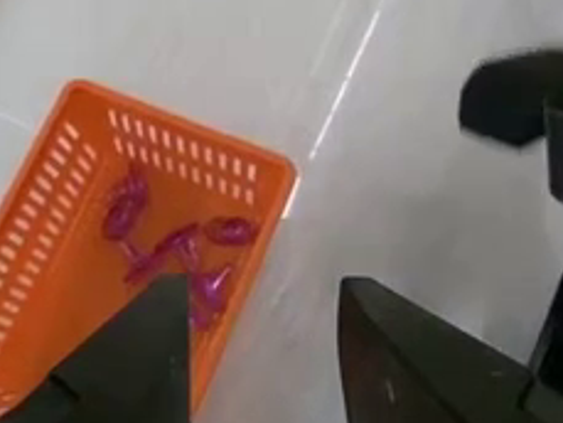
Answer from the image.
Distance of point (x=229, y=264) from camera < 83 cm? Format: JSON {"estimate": true}
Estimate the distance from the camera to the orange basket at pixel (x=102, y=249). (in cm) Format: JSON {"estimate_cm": 38.7}
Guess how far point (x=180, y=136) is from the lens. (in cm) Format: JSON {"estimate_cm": 35.6}
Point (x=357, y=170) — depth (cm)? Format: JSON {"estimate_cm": 40.2}
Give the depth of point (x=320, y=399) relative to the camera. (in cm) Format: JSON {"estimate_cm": 37.3}
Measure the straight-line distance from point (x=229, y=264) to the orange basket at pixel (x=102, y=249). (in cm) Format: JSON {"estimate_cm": 6.4}
